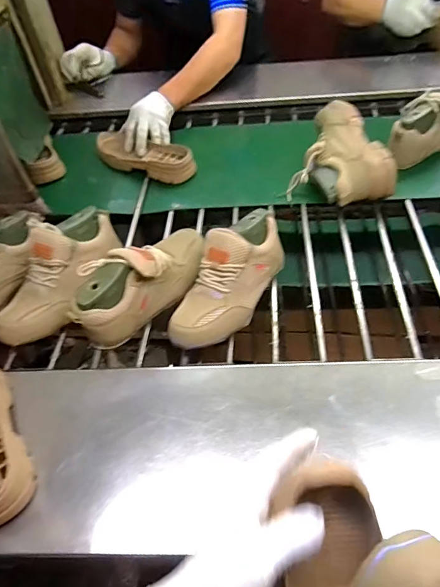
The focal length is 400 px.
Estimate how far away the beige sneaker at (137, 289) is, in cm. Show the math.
Edge pixels: (79, 324), (198, 231)
Real span parallel to the image plane ≈ 23.9 cm
Apparent span = √((198 − 79)² + (324 − 231)²) = 151 px
Depth = focal length × real span ÷ apparent span = 400 × 23.9 ÷ 151 = 63.3 cm
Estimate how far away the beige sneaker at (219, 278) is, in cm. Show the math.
Edge pixels: (262, 208), (202, 347)
Real span parallel to the image plane ≈ 23.6 cm
Apparent span = √((262 − 202)² + (347 − 208)²) = 151 px
Depth = focal length × real span ÷ apparent span = 400 × 23.6 ÷ 151 = 62.5 cm
